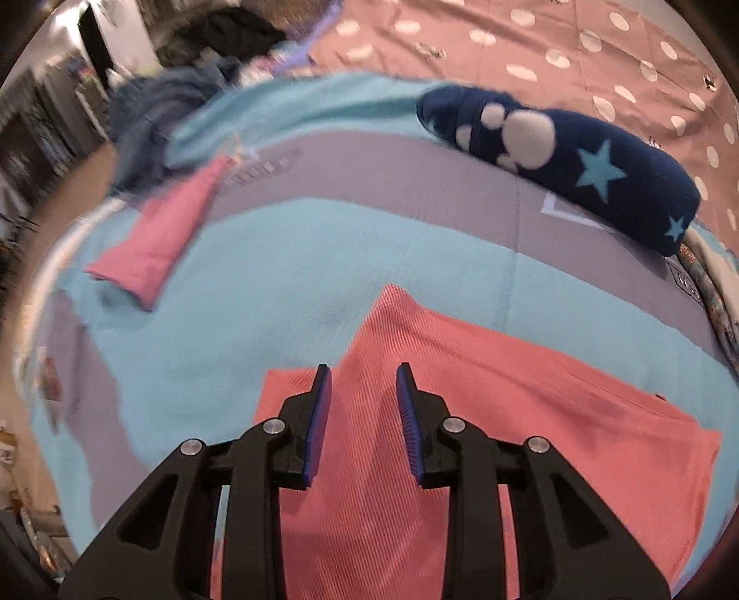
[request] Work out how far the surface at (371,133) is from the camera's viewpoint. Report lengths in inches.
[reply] 11.6 in
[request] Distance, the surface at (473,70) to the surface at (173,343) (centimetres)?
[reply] 65.4 cm
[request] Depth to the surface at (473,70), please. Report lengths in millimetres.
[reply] 398 mm
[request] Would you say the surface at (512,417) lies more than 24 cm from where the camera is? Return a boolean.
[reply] false
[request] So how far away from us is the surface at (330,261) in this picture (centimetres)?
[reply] 18.6 cm
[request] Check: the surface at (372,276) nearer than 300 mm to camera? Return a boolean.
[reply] true
